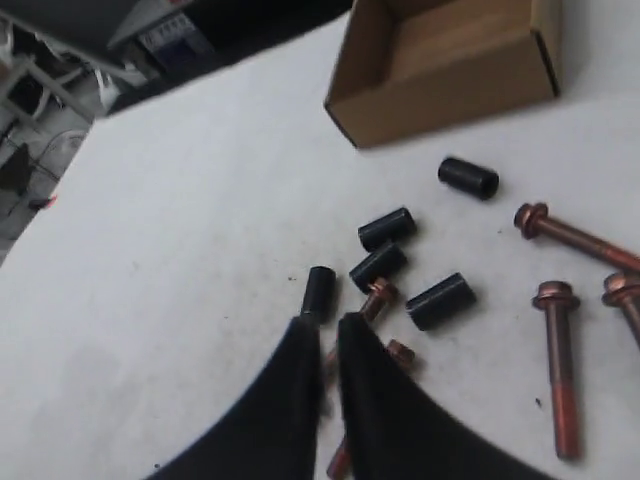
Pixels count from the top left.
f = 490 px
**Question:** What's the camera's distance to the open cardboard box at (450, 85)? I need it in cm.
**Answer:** 30.6 centimeters

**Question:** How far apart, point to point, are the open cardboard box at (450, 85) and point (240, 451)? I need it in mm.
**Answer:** 278 millimeters

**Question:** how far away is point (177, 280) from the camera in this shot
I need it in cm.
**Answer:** 40.6 centimeters

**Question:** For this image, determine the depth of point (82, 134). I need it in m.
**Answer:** 2.148 meters

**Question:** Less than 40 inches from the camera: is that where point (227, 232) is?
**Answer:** yes

